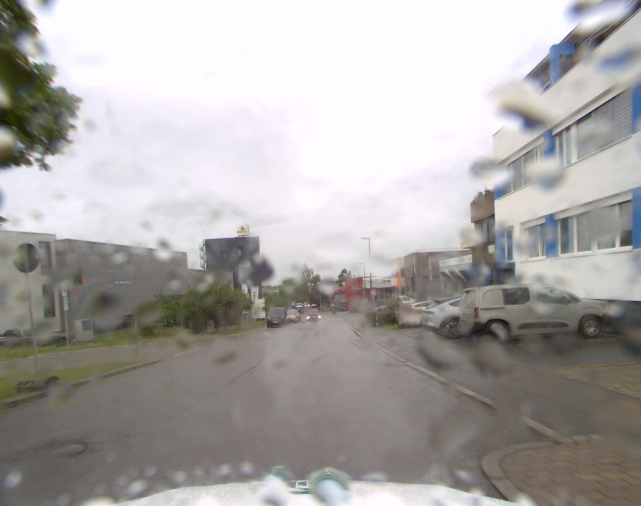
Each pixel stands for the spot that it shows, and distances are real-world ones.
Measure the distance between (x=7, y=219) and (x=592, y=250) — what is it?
16.8m

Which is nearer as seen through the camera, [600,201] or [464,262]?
[600,201]

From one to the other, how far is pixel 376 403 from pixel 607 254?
11.5 metres

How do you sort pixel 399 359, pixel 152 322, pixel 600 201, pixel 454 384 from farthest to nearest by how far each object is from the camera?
pixel 152 322 > pixel 600 201 > pixel 399 359 > pixel 454 384

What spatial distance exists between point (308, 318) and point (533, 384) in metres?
53.0

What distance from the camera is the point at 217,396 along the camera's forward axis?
7881mm

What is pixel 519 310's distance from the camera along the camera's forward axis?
13.7 metres

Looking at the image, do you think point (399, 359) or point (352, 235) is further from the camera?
point (352, 235)

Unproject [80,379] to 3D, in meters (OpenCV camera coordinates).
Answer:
(-5.39, 2.81, 9.67)

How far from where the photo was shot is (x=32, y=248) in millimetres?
9013

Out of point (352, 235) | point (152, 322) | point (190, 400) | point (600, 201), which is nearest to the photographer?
point (190, 400)

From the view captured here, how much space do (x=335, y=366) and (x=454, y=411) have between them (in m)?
5.35

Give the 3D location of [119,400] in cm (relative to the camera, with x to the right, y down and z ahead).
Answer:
(-354, 257, 757)

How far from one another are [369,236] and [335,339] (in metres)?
21.6

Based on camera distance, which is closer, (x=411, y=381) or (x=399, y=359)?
(x=411, y=381)

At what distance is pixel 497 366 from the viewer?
952cm

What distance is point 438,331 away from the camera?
55.1 ft

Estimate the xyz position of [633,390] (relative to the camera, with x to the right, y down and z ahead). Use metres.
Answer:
(4.68, 2.06, 6.80)

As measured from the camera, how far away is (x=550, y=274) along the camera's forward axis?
18.3 m

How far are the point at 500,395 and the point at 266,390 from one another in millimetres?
4068

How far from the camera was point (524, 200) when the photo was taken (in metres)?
20.7

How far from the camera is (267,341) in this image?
22057 millimetres

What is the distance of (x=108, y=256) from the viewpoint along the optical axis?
41.2m
